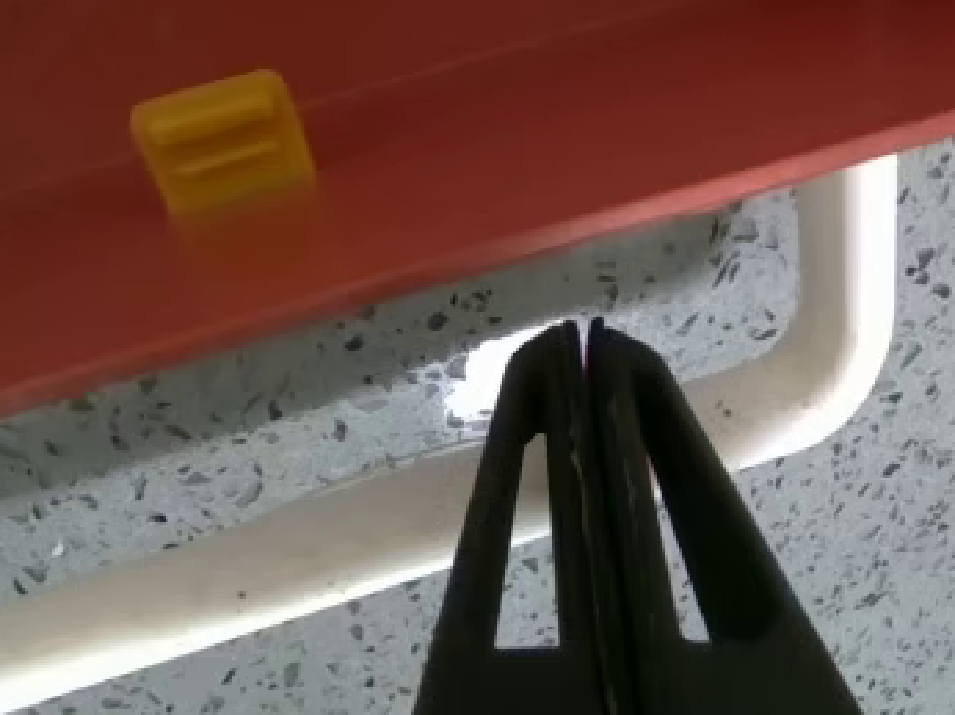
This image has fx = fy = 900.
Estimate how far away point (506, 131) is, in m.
0.102
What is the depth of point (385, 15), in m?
0.117
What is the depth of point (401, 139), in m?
0.106
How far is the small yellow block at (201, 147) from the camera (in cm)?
9.7
